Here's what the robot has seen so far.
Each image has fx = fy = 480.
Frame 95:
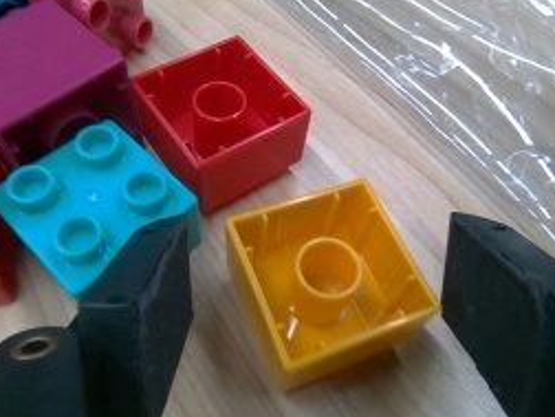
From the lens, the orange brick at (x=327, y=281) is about 10.3 centimeters away.
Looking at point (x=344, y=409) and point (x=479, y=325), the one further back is point (x=344, y=409).
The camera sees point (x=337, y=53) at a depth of 15.8 centimeters.
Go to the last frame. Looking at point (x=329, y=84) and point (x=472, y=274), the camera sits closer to point (x=472, y=274).
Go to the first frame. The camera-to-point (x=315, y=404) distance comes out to 10.0 centimeters.
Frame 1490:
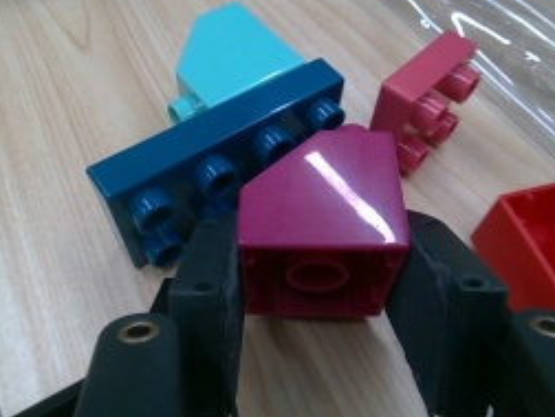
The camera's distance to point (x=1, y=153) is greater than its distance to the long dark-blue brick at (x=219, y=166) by 3.4 centimeters.
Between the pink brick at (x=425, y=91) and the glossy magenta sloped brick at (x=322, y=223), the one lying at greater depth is the pink brick.
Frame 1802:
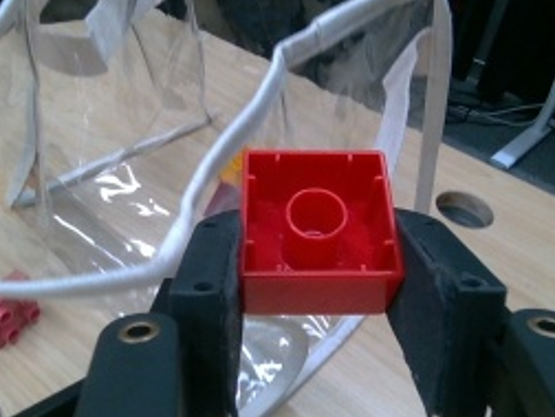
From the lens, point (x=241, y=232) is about 10.0 centimeters away.
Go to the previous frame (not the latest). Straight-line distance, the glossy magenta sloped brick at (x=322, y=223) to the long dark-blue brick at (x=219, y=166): 3.5 centimeters.
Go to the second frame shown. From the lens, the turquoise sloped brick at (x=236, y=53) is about 12.1 centimeters away.
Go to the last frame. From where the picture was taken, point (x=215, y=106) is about 48.9 centimeters away.
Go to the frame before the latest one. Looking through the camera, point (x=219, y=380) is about 6.9 centimeters away.
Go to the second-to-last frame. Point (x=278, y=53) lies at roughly 12.1 centimeters from the camera.
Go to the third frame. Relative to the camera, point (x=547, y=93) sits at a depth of 191.0 centimeters.
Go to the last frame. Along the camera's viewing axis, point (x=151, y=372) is 6.0 centimeters out.
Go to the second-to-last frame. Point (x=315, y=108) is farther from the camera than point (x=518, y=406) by 5.2 centimeters.
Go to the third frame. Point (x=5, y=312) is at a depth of 25.6 centimeters.
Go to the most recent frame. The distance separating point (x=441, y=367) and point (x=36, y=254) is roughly 31.1 centimeters.
